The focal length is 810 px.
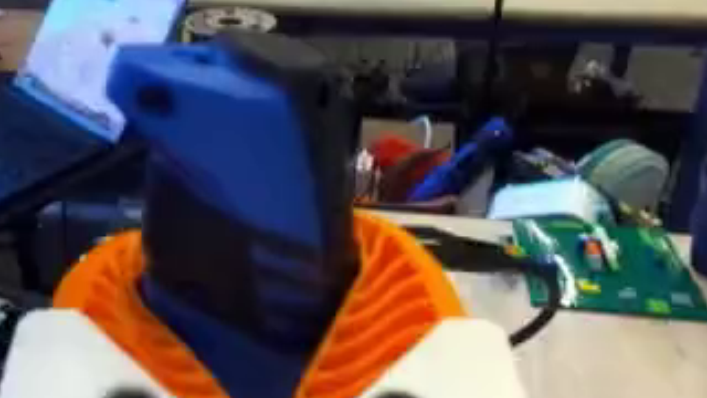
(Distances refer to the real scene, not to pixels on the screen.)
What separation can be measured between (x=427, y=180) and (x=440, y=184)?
27 millimetres

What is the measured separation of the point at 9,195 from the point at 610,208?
74.0 centimetres

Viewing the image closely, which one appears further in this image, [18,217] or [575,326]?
[18,217]

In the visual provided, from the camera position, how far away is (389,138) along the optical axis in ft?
4.156

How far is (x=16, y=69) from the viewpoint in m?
1.554

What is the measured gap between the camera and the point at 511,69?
2.675 meters

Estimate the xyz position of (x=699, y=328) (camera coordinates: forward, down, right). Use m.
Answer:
(0.775, 0.115, 0.305)

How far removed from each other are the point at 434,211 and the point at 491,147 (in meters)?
0.131

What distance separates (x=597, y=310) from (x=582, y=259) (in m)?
0.086

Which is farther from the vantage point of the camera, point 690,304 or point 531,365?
point 690,304

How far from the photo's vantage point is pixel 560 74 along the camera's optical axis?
105.61 inches

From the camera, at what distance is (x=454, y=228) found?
911 mm

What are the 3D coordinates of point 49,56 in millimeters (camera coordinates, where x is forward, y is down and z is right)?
(1152, -213, -451)

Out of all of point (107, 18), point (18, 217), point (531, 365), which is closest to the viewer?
point (531, 365)

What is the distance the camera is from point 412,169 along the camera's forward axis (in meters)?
1.198

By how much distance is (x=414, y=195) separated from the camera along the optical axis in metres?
1.148

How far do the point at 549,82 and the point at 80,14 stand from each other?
183.3cm

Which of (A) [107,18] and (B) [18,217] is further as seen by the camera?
(A) [107,18]

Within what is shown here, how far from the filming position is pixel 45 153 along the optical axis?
1.003 m

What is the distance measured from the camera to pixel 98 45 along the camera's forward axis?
109.6 centimetres

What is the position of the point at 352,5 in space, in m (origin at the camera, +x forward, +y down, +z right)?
(2.180, -0.520, -0.005)

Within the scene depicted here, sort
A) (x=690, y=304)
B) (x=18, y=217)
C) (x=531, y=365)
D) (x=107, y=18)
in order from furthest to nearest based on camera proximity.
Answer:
(x=107, y=18), (x=18, y=217), (x=690, y=304), (x=531, y=365)

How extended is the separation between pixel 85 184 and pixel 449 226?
1.468 ft
